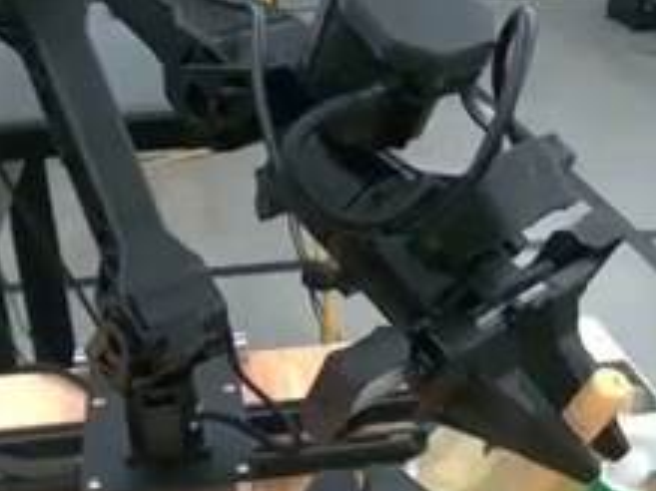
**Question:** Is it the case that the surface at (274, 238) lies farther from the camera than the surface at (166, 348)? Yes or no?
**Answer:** yes

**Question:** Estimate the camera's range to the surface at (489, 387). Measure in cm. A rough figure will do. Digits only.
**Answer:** 41

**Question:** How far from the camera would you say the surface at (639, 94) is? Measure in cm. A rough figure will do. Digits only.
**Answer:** 439

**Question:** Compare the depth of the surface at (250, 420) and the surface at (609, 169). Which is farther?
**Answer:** surface at (609, 169)

